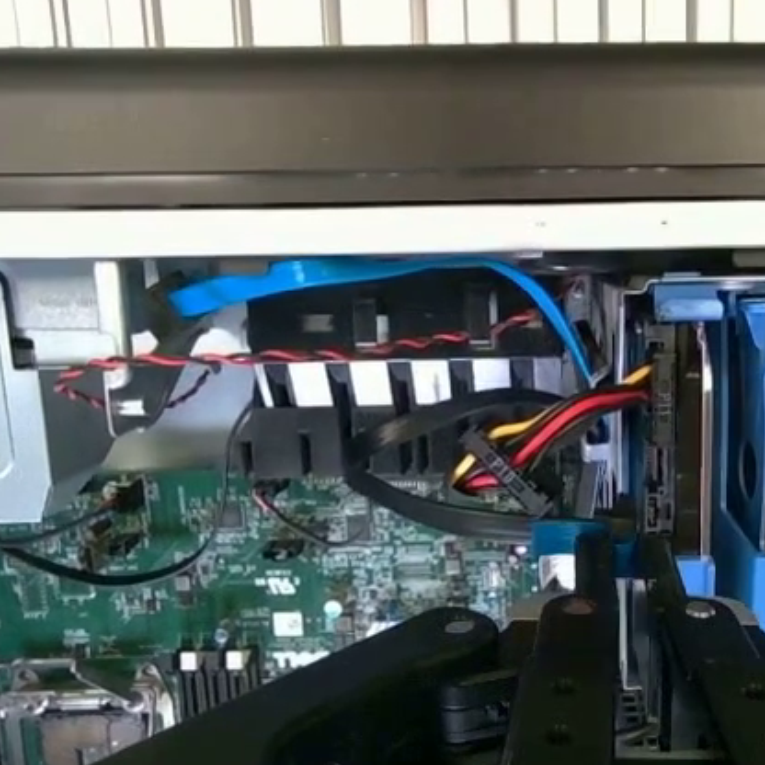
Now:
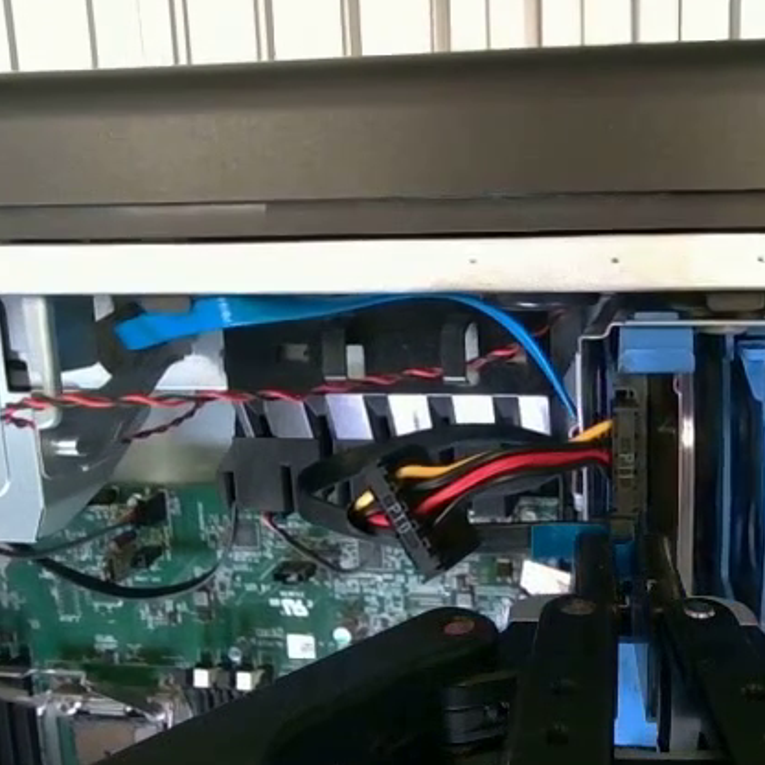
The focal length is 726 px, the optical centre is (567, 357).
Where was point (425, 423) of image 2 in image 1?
[445, 388]
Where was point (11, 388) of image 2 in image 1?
[17, 367]
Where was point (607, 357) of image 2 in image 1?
[643, 311]
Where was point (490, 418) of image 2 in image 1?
[506, 380]
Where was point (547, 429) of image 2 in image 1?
[557, 388]
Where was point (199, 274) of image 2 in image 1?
[286, 237]
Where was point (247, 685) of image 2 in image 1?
[236, 664]
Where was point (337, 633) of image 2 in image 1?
[326, 607]
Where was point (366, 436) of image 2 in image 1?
[386, 402]
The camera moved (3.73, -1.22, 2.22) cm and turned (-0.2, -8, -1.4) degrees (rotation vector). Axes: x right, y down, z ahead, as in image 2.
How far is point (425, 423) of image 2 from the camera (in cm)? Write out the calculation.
In image 1: (445, 388)
Lens distortion: small
With the camera's turn undone = (445, 388) rotated by (0.2, 8, 1.4) degrees = (547, 383)
Disparity in x = 547 − 425 = 122 px
Pixels from centre = 547 − 567 = -20 px
Depth = (focal length × move right − pixels from centre × move ahead) / disparity = (726 × 3.73 − (-20) × 2.22) / 122 = (2707.98 − (-44.4)) / 122 = 2752.38 / 122 = 22.6 cm
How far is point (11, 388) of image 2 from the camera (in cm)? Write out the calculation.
In image 1: (17, 367)
Lens distortion: too large to triangulate
Estimated depth ≈ 24.1 cm
